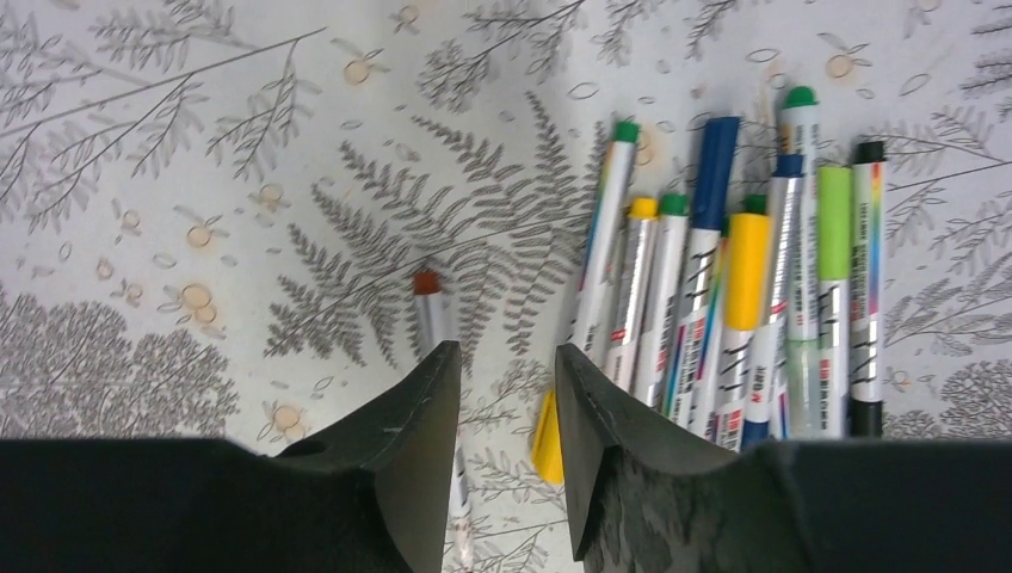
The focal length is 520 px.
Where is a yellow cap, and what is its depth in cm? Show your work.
Position in the image: (750, 226)
Opposite edges: (742, 330), (750, 213)
Size in pixels = √((750 − 742)² + (330 − 213)²) = 117 px
True size ≈ 4.2 cm
Distance from the camera = focal length × true size ÷ size in pixels = 520 × 4.2 ÷ 117 = 18.7 cm
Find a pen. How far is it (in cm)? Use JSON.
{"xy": [869, 166], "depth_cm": 18.5}
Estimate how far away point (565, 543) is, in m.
0.22
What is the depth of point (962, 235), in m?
0.20
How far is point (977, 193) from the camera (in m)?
0.20
